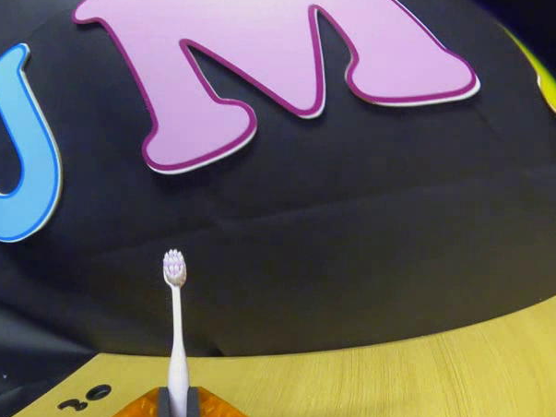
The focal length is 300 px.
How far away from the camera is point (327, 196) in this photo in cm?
29.8

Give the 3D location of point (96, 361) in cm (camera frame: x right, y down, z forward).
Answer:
(-35.3, 35.6, 44.5)

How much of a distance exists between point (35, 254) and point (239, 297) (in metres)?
0.341

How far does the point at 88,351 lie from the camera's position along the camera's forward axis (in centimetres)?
45.6

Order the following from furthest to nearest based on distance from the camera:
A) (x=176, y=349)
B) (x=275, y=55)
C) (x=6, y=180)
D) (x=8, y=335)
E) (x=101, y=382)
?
(x=8, y=335), (x=101, y=382), (x=6, y=180), (x=275, y=55), (x=176, y=349)

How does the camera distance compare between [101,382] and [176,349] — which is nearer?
[176,349]

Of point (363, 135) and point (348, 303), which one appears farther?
point (348, 303)

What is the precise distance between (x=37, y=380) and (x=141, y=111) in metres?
0.766

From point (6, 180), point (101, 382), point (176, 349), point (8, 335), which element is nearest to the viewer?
point (176, 349)

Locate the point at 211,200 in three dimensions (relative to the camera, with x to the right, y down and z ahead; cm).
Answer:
(-6.9, -1.0, 30.9)

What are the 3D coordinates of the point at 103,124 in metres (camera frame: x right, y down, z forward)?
(-0.181, -0.117, 0.279)

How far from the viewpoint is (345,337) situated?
1.216 ft

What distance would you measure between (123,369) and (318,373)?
359 millimetres

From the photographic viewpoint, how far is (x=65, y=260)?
1.158ft

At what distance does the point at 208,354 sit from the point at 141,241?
0.839ft

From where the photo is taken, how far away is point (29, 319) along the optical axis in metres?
0.417

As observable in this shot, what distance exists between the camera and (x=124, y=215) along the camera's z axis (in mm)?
323

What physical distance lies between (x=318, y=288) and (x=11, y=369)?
0.771 m

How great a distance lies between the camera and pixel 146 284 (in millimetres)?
364

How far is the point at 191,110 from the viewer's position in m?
0.272

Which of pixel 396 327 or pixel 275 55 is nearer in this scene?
pixel 275 55

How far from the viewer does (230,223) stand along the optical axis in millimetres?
318

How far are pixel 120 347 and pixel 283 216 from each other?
1.393 ft
